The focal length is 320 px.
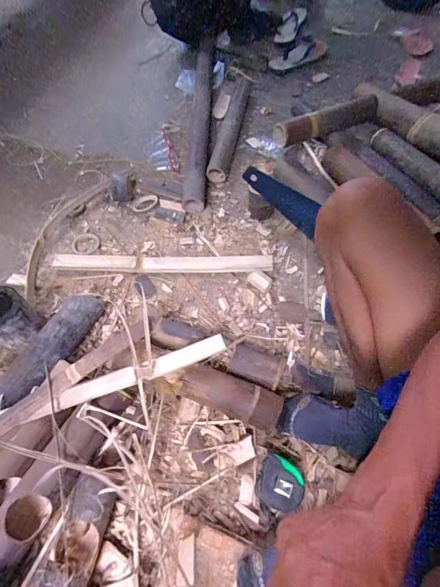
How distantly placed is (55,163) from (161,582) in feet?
3.656

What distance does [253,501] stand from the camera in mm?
573

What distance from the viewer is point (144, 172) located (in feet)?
3.273

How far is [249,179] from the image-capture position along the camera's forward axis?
2.677 feet

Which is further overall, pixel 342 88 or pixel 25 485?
pixel 342 88

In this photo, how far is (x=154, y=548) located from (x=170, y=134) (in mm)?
1074

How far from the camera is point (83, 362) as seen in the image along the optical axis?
22.58 inches

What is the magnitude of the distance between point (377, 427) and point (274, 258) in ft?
1.467

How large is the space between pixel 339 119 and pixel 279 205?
389 millimetres

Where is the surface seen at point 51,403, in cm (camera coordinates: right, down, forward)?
(-29.3, 19.1, 56.0)

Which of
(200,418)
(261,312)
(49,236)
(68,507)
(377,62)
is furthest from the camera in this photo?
(377,62)

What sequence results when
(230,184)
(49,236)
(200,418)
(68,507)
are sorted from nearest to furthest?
(68,507)
(200,418)
(49,236)
(230,184)

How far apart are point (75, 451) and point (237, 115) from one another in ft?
3.537

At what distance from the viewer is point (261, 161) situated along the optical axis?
99.4 cm

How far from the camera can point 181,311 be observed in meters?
0.758

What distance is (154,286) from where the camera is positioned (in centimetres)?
79.1

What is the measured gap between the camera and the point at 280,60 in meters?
1.166

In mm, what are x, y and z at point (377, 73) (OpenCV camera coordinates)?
(573, -800, 1172)

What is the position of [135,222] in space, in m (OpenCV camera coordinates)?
(-0.237, -0.197, 0.899)

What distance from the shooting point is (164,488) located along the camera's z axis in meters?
0.574

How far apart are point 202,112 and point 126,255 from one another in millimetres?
608

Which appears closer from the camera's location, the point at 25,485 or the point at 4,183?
the point at 25,485

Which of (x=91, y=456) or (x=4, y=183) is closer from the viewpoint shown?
(x=91, y=456)
